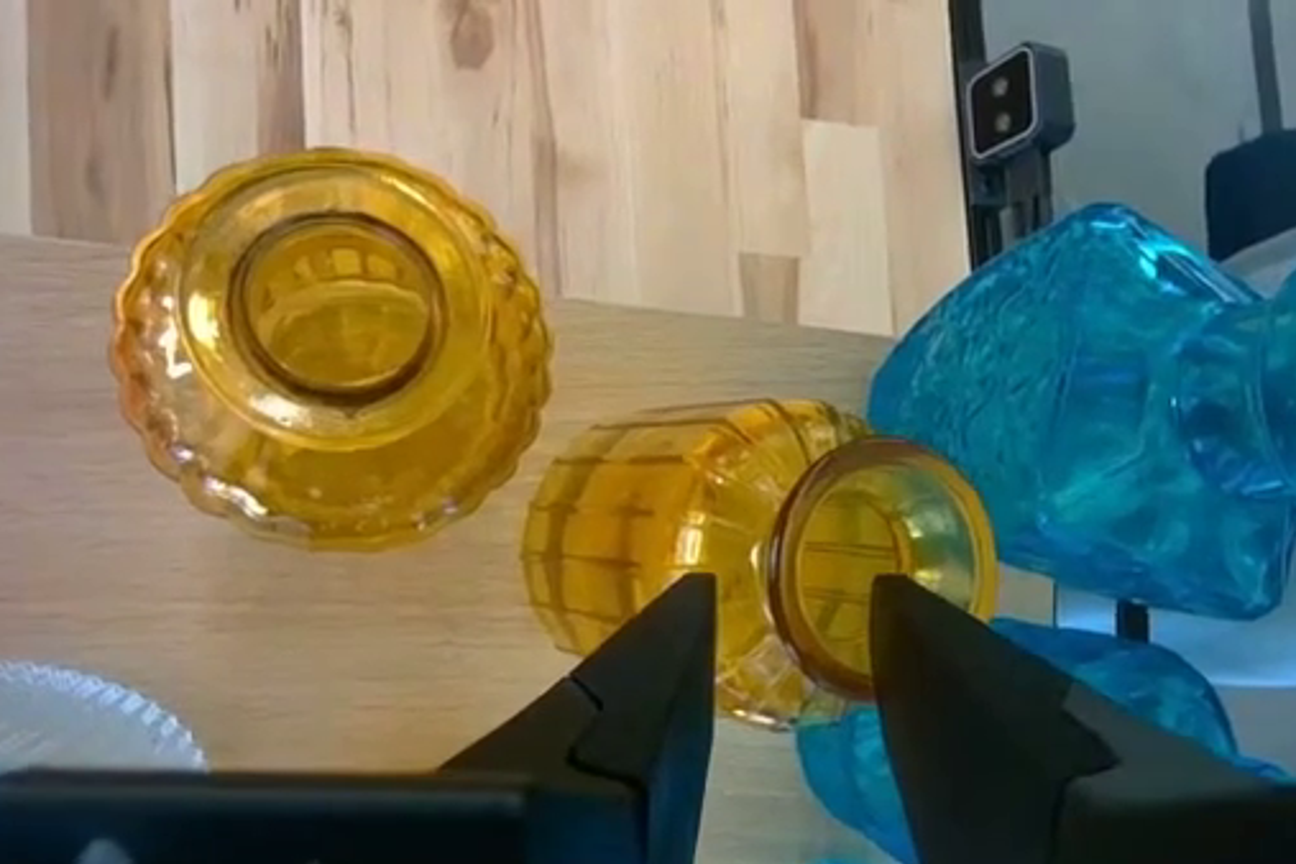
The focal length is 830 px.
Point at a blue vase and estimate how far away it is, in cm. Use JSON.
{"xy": [1164, 410], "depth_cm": 14.6}
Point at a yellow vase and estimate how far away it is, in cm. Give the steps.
Position in the image: (328, 348)
Edges: (331, 149), (331, 545)
Span in pixels = 545 − 149 = 396 px
True span ≈ 5.3 cm
Distance = focal length × true span ÷ span in pixels = 830 × 5.3 ÷ 396 = 11.1 cm
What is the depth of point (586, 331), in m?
0.213
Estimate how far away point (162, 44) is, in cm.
30.7
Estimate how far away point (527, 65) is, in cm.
35.8
